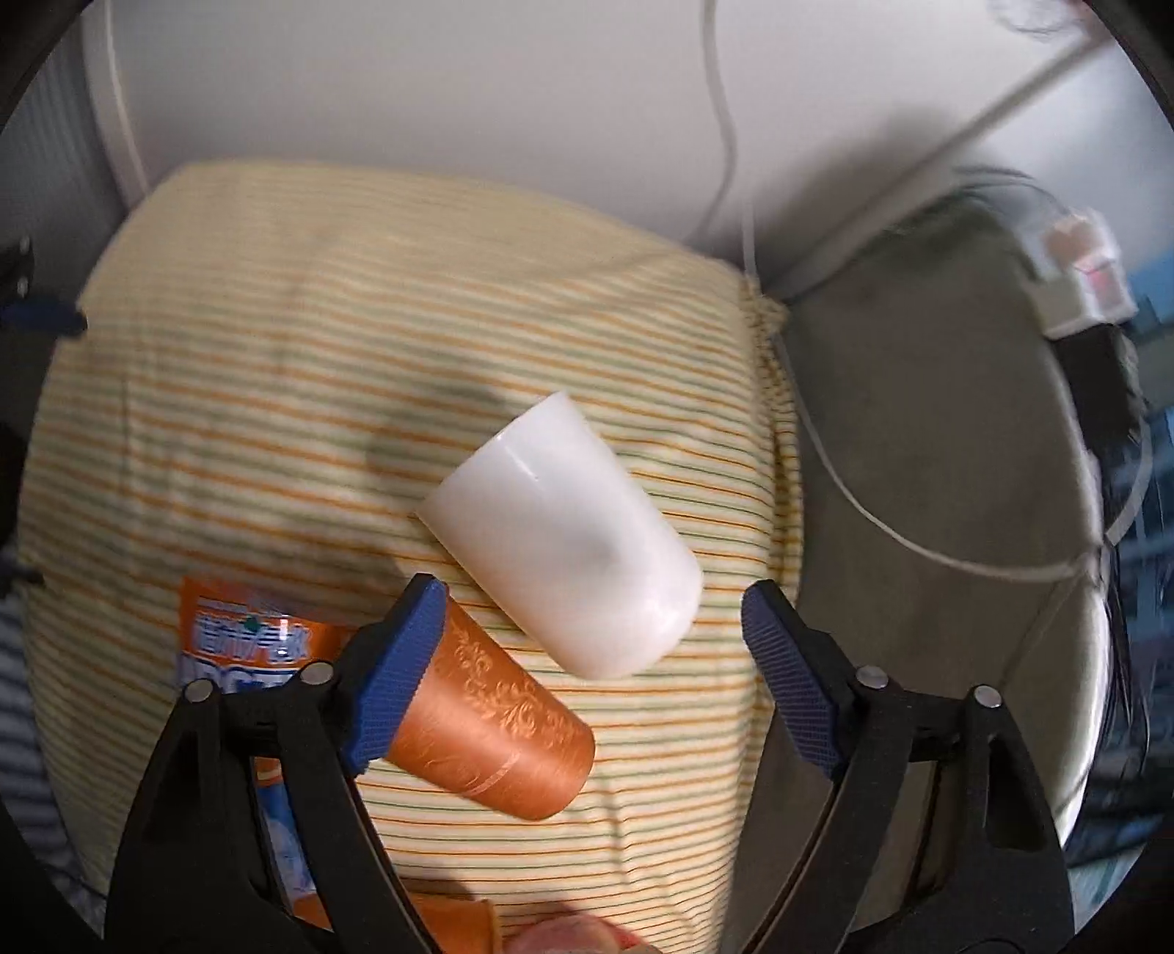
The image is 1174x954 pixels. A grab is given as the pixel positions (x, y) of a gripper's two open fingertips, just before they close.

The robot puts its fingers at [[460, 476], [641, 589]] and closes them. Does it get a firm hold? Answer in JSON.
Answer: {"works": false, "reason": "too_narrow"}

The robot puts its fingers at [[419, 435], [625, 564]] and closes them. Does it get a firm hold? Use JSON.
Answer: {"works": false, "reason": "finger_hits_object"}

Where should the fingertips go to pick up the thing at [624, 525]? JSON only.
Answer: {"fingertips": [[489, 636], [638, 478]]}

